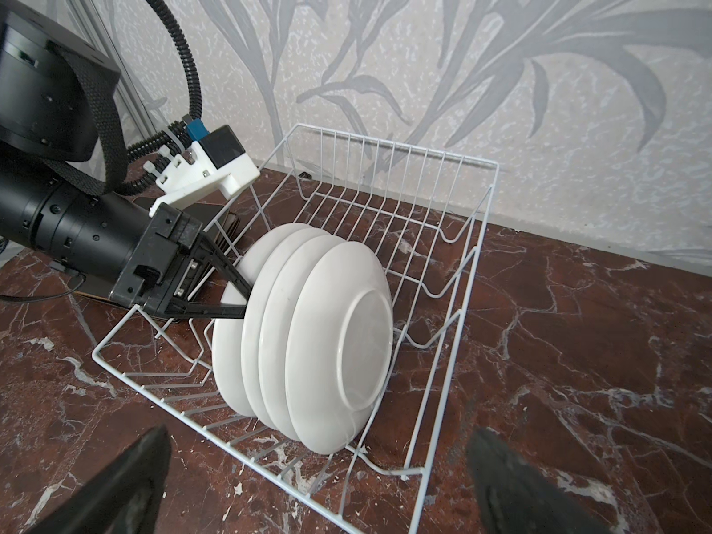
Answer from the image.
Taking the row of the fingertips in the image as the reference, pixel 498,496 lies below it.
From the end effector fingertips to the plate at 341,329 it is 17 cm.
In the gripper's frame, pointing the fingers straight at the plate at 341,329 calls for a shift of 3 cm right and 7 cm down.
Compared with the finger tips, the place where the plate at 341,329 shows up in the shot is higher.
